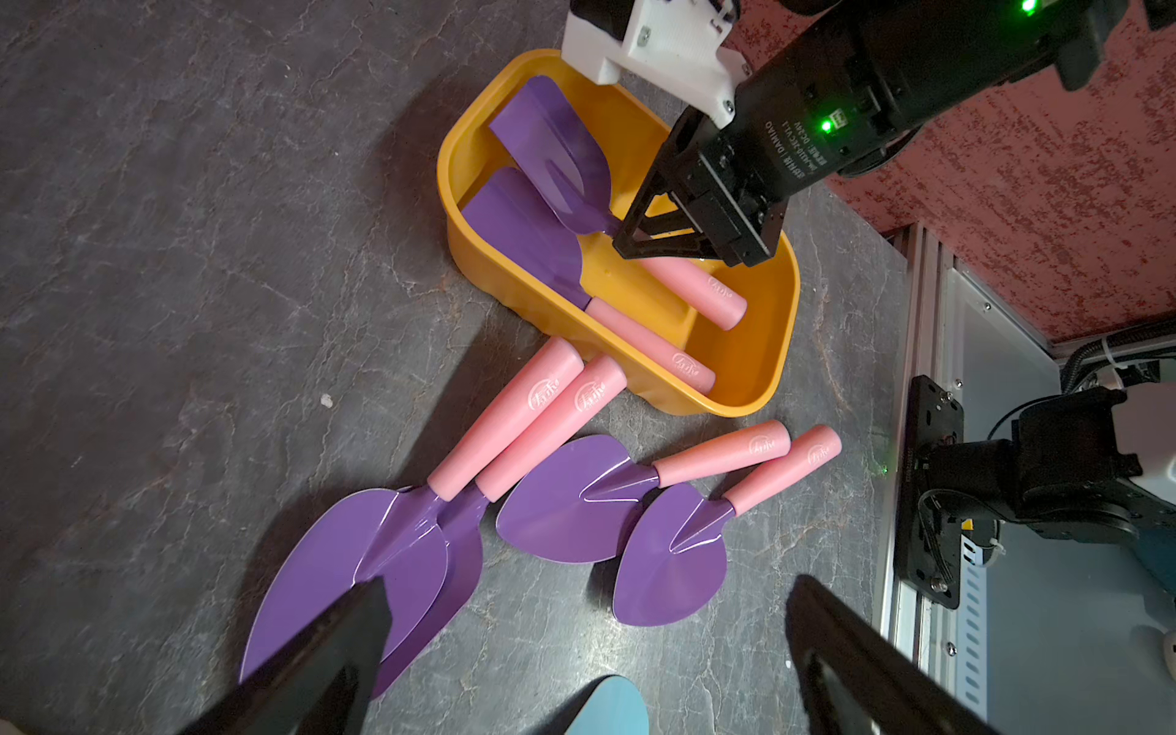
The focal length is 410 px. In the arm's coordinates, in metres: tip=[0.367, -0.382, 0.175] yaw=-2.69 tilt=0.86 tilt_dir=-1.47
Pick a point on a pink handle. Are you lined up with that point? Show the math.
Pink handle: pixel (545, 376)
Going straight down, the gripper lands at: (482, 548)
Offset right in the picture ~ 0.020 m
Offset up in the picture ~ 0.083 m
Picture right, in the arm's axes = (cos(yaw), sin(yaw)) = (cos(-2.69), sin(-2.69)) = (-0.900, -0.436)
Picture up, in the arm's axes = (-sin(yaw), cos(yaw)) = (0.436, -0.900)
Move = offset right * picture right + offset up * picture up = 0.020 * (-0.900, -0.436) + 0.083 * (0.436, -0.900) = (0.018, -0.083) m
New position = tip + move = (0.367, -0.382) + (0.018, -0.083) = (0.385, -0.465) m
Distance to move = sqrt(0.018**2 + (-0.083)**2) = 0.085 m
Lined up (within 0.02 m)? 0.085 >= 0.02, so no
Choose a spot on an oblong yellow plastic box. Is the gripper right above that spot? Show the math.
Oblong yellow plastic box: pixel (745, 353)
Going straight down, the gripper lands at: (482, 548)
Offset right in the picture ~ 0.178 m
Offset up in the picture ~ 0.122 m
Picture right, in the arm's axes = (cos(yaw), sin(yaw)) = (cos(-2.69), sin(-2.69)) = (-0.900, -0.436)
Picture up, in the arm's axes = (-sin(yaw), cos(yaw)) = (0.436, -0.900)
Move = offset right * picture right + offset up * picture up = 0.178 * (-0.900, -0.436) + 0.122 * (0.436, -0.900) = (-0.107, -0.187) m
New position = tip + move = (0.367, -0.382) + (-0.107, -0.187) = (0.260, -0.569) m
Distance to move = sqrt((-0.107)**2 + (-0.187)**2) = 0.215 m
Lined up (within 0.02 m)? 0.215 >= 0.02, so no
